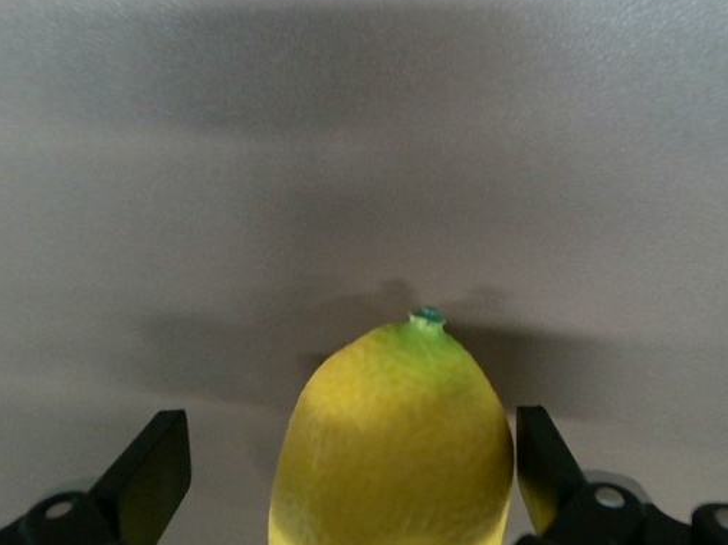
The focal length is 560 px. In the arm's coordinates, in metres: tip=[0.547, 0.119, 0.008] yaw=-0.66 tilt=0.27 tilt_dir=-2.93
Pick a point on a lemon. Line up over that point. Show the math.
Lemon: pixel (394, 462)
Spot straight below the gripper: (353, 416)
Offset right in the image ≈ 0.017 m
Offset up in the image ≈ 0.018 m, ignoring height (the point only appears below the landing spot because of the viewpoint)
Image right, in the arm's axes = (cos(yaw), sin(yaw)) = (cos(-0.66), sin(-0.66)) = (0.790, -0.613)
Image up, in the arm's axes = (-sin(yaw), cos(yaw)) = (0.613, 0.790)
Move = offset right × image right + offset up × image up = 0.017 × (0.790, -0.613) + 0.018 × (0.613, 0.790) = (0.024, 0.004) m
New position = tip + move = (0.547, 0.119) + (0.024, 0.004) = (0.571, 0.123) m
Length of the move = √(0.024² + 0.004²) = 0.024 m
Lined up to begin with (within 0.02 m)? 0.024 ≥ 0.02, so no
